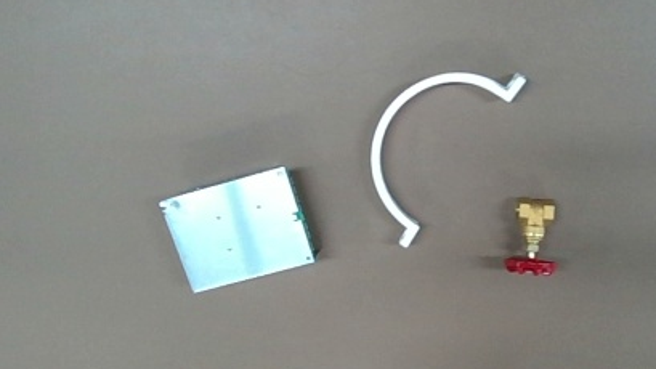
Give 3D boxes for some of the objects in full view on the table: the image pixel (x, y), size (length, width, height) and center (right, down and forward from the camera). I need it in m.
1. white curved plastic part: [507, 92]; [0.194, 0.093, 0.024]; [0.095, -0.046, 0.600] m

